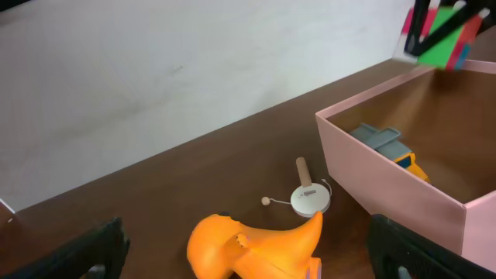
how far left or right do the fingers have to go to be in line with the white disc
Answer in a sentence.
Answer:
In the left-right direction, the white disc is displaced from the claw by 3.2 inches to the right.
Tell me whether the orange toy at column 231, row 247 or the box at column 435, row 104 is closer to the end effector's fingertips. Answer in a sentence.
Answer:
Of the box and the orange toy, the fingertips are closer to the orange toy.
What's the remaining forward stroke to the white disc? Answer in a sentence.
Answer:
Along the tool axis, the white disc sits beyond the tool tip by 7.4 inches.
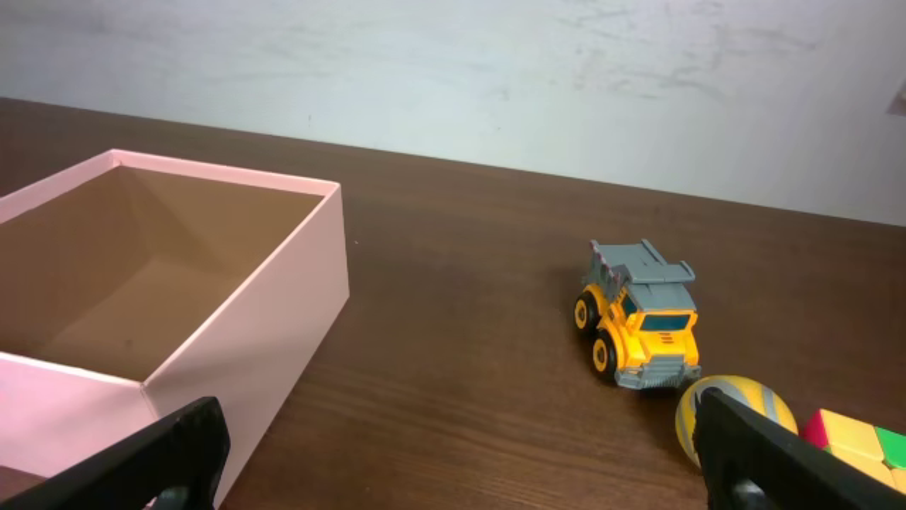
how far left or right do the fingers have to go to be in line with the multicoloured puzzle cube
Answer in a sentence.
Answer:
In the left-right direction, the multicoloured puzzle cube is displaced from the claw by 8.3 inches to the right.
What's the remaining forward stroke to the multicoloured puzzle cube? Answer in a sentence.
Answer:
Along the tool axis, the multicoloured puzzle cube sits beyond the tool tip by 3.8 inches.
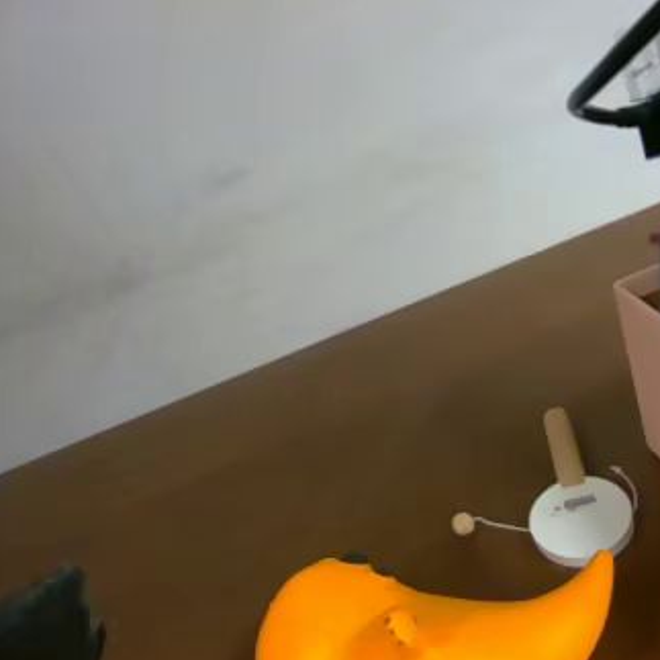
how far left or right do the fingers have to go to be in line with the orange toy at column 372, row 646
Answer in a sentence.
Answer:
In the left-right direction, the orange toy is displaced from the claw by 0.6 inches to the left.
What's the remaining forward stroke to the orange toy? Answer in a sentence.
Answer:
Along the tool axis, the orange toy sits beyond the tool tip by 3.8 inches.
